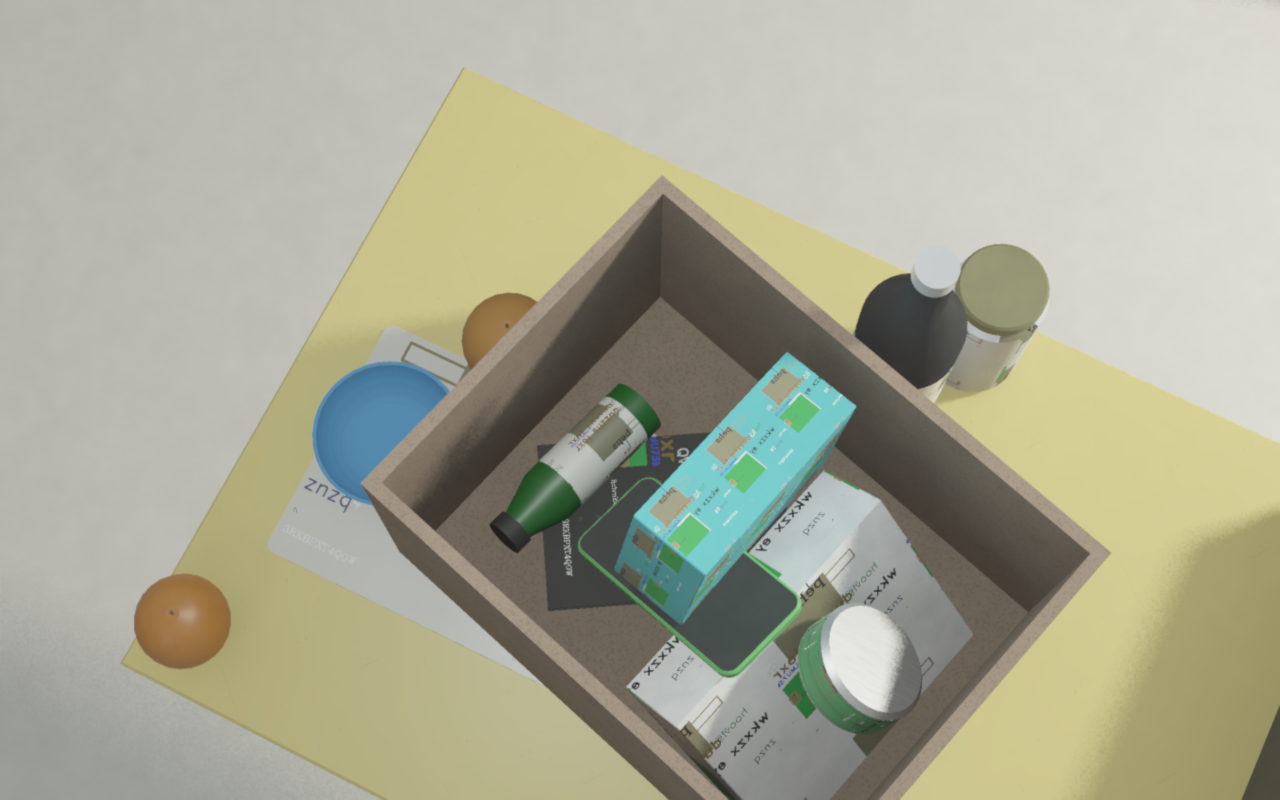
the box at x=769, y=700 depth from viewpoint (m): 1.35
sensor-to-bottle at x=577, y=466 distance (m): 1.43
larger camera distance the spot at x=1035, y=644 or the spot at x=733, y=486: spot at x=1035, y=644
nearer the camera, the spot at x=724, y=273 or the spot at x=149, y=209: spot at x=724, y=273
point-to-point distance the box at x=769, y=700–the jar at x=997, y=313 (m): 0.32
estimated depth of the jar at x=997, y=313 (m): 1.41
